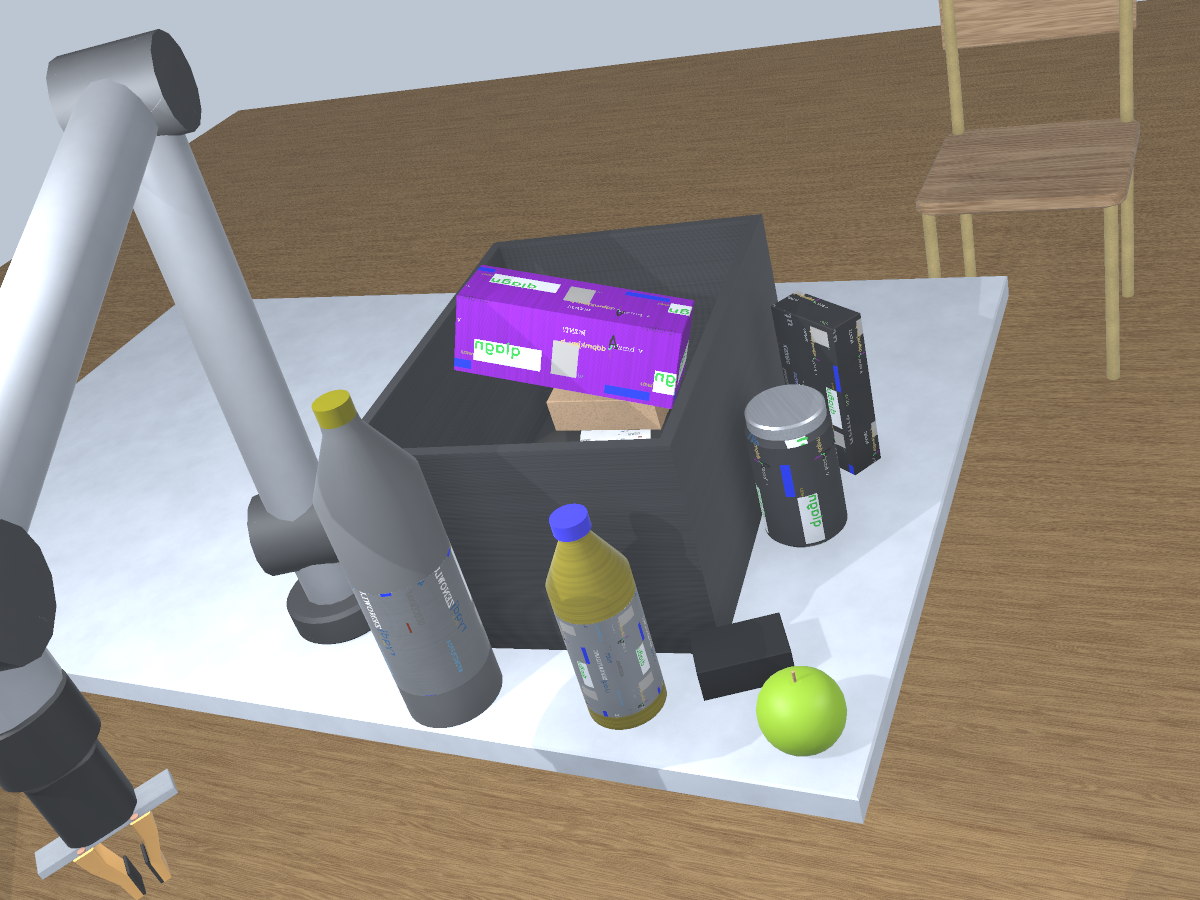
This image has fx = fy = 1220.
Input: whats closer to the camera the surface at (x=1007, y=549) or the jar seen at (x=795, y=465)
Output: jar seen at (x=795, y=465)
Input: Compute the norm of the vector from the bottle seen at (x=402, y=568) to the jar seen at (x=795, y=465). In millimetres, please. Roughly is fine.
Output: 356
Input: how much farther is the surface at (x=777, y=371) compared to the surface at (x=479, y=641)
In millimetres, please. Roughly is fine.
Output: 231
